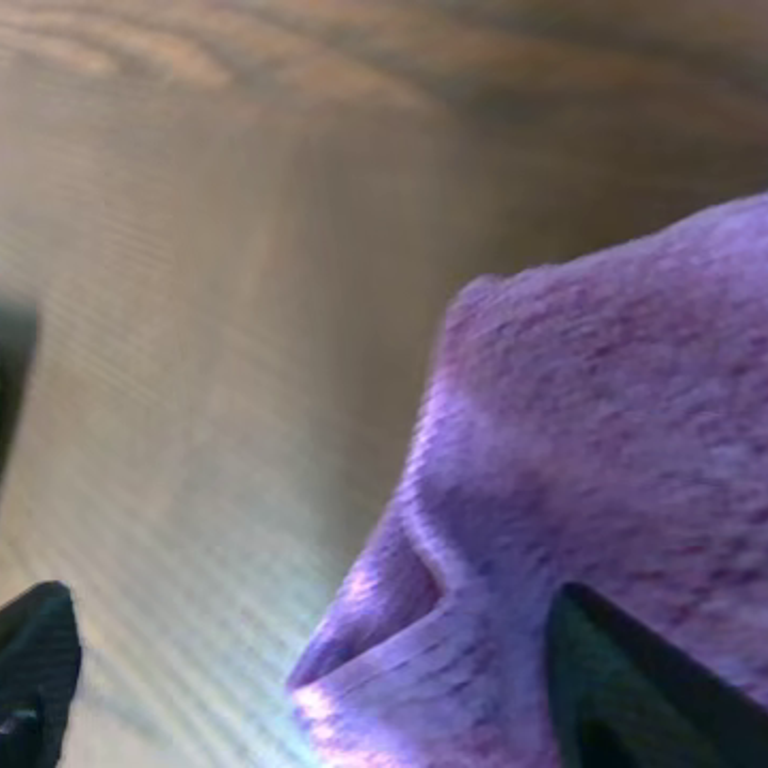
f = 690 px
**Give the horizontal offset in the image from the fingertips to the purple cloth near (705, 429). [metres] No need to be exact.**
0.05 meters right.

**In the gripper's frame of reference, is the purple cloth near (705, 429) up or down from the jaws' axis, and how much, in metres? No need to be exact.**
0.03 meters up.

